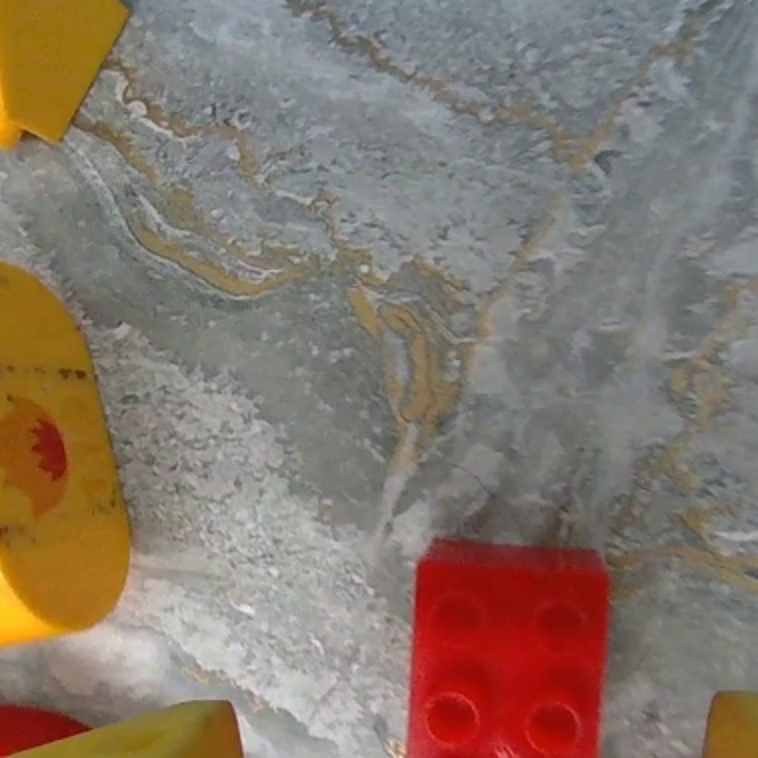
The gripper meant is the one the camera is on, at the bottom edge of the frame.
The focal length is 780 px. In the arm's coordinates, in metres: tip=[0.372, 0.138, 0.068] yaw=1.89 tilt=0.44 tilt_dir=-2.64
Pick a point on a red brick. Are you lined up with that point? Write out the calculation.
Red brick: at (501, 727)
Spot straight below the gripper: (491, 658)
Offset right in the image ≈ 0.001 m
Offset up in the image ≈ -0.012 m
Image right, in the arm's axes = (cos(yaw), sin(yaw)) = (cos(1.89), sin(1.89)) = (-0.314, 0.949)
Image up, in the arm's axes = (-sin(yaw), cos(yaw)) = (-0.949, -0.314)
Move = offset right × image right + offset up × image up = 0.001 × (-0.314, 0.949) + (-0.012) × (-0.949, -0.314) = (0.011, 0.005) m
Target = tip + move = (0.372, 0.138) + (0.011, 0.005) = (0.383, 0.143) m
Distance to move = √(0.011² + 0.005²) = 0.012 m
Lined up (within 0.02 m)? 0.012 < 0.02, so yes
